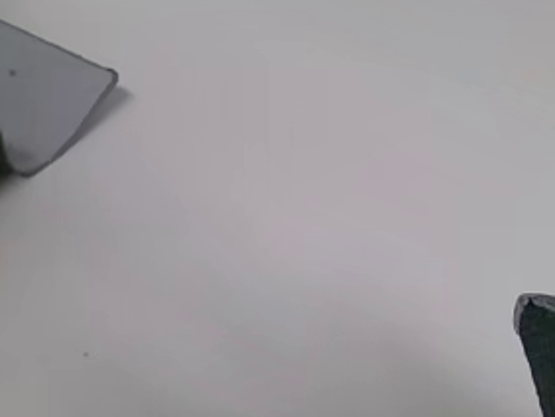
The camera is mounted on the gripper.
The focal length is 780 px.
Camera-to-point x=26, y=52 range?
=> 28.4 centimetres
How long would a straight line from point x=26, y=52 to point x=95, y=178 be?
=> 6.6 centimetres
Which is farther from the spot the photo was taken from, point x=532, y=355 or point x=121, y=134?
=> point x=121, y=134
From point x=532, y=355, how far is point x=91, y=357?
=> 12.9 centimetres
